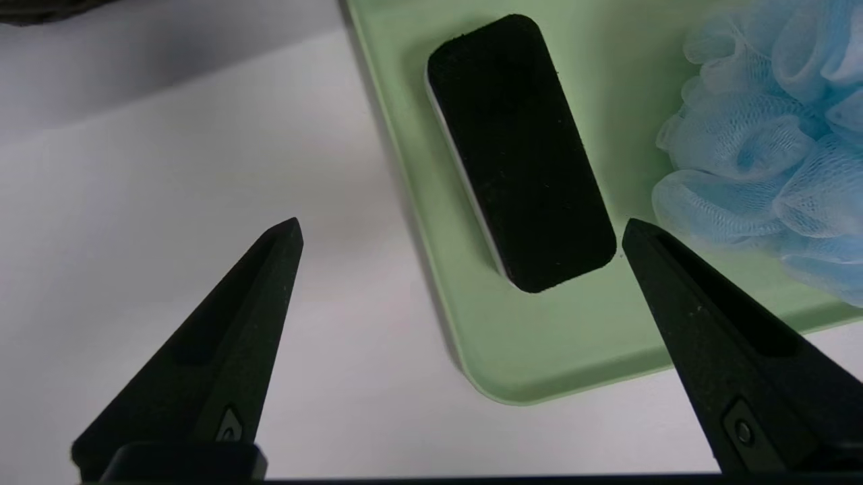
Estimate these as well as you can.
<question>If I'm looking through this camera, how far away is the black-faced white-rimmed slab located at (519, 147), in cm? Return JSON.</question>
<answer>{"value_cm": 20}</answer>
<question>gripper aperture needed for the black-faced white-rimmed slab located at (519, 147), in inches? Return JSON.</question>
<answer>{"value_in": 2}</answer>
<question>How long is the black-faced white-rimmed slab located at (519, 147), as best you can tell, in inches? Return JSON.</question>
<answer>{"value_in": 5}</answer>
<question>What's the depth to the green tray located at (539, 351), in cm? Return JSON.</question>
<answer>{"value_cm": 25}</answer>
